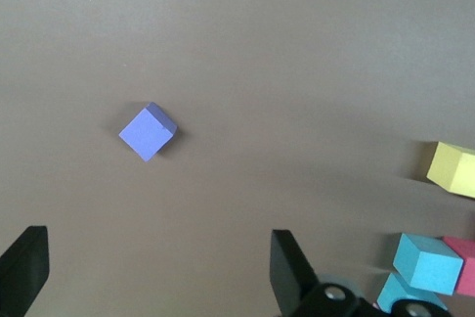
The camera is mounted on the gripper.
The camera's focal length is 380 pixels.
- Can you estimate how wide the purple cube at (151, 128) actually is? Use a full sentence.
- To fit around the purple cube at (151, 128), the fingers should spread 2.9 in.
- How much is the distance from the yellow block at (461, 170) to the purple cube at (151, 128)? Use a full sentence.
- The Euclidean distance from the yellow block at (461, 170) to the purple cube at (151, 128) measures 17.2 in.
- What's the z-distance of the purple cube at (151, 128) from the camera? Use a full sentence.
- The distance between the lens and the purple cube at (151, 128) is 22.0 in.
